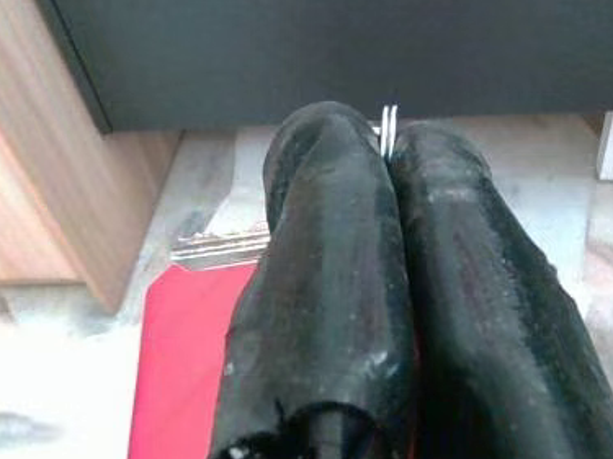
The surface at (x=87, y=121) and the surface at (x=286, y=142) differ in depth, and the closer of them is the surface at (x=286, y=142).
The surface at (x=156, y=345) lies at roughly 0.43 m from the camera.
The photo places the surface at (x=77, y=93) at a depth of 0.90 m.
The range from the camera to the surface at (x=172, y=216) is 1.15 m.
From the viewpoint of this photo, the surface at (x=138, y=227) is 1.08 m away.
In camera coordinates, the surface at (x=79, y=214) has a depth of 0.91 m.
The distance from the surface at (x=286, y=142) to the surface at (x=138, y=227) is 1.02 m.
